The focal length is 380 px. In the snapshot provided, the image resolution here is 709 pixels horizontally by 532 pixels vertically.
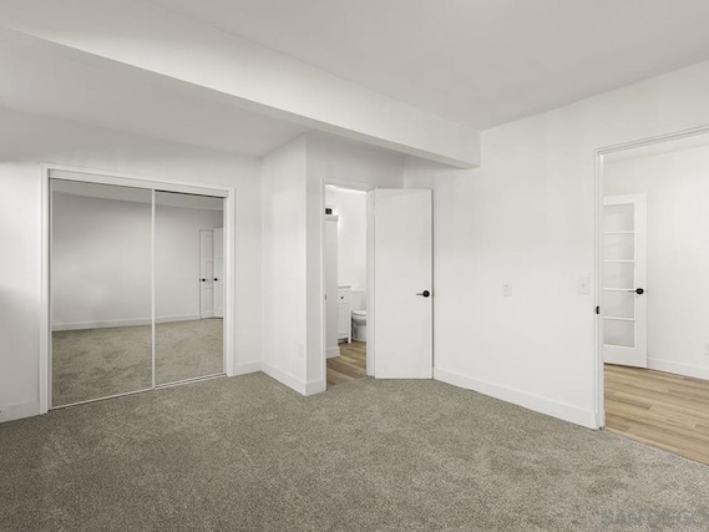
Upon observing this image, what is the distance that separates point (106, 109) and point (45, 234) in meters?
1.17

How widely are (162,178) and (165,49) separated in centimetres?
216

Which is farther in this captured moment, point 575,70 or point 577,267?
point 577,267

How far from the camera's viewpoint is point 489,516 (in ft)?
6.11

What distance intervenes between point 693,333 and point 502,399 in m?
2.52

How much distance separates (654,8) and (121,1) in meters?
2.58

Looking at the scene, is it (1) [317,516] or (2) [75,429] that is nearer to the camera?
(1) [317,516]

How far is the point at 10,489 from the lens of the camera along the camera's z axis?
2158mm

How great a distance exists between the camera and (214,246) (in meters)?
4.23

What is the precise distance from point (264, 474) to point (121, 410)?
1.76m

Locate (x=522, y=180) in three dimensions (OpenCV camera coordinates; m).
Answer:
(1.50, -0.76, 3.32)

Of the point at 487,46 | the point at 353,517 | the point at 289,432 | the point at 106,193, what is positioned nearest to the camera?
the point at 353,517

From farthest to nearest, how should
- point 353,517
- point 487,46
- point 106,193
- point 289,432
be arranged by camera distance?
point 106,193 > point 289,432 > point 487,46 > point 353,517

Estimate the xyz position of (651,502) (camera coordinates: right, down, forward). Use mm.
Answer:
(1569, 1250, 1955)

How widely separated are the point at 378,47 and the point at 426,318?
8.92ft

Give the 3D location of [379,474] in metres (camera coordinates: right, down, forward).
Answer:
(0.15, 1.25, 2.25)

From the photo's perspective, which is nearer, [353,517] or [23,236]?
[353,517]

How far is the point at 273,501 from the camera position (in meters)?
2.02

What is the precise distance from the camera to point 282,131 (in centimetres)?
357

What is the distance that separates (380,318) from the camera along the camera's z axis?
4.12 meters

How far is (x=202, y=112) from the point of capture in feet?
10.4

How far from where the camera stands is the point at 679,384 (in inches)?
150

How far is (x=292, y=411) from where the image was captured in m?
3.21
